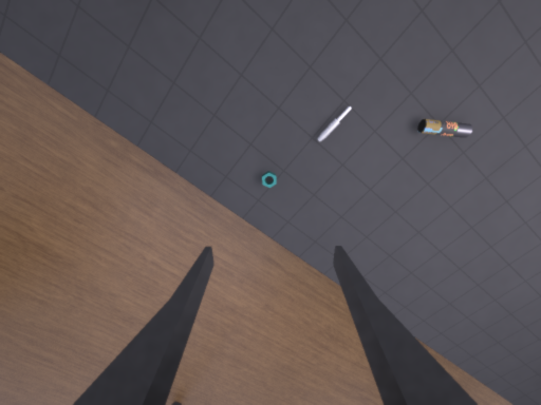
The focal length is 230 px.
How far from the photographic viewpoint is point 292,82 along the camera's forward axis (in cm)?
23.4

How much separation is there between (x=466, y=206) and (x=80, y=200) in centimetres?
134.3

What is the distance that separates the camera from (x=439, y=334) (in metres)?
0.390

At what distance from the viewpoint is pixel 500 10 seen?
212 mm

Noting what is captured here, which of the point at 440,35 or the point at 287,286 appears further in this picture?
the point at 287,286

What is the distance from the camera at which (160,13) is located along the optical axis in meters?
0.211

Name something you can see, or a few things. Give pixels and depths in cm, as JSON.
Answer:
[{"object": "plug", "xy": [332, 126], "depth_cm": 24.5}, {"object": "nut", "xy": [272, 182], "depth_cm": 27.1}, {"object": "battery", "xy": [445, 128], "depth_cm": 24.0}]

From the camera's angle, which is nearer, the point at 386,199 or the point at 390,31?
the point at 390,31

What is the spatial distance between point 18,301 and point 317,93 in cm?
192.0

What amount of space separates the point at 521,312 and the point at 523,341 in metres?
0.076

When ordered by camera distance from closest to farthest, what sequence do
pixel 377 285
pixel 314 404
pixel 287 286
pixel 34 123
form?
pixel 377 285
pixel 34 123
pixel 287 286
pixel 314 404

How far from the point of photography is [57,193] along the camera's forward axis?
1.037 m

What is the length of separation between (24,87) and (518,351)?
158.5cm

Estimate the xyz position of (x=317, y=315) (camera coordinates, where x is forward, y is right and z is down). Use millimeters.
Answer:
(1364, 276, 667)

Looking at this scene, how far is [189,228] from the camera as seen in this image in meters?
1.116

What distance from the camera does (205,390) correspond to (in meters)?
1.662

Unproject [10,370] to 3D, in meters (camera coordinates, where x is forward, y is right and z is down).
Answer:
(1.551, -1.739, 1.125)

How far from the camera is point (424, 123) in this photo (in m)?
0.242
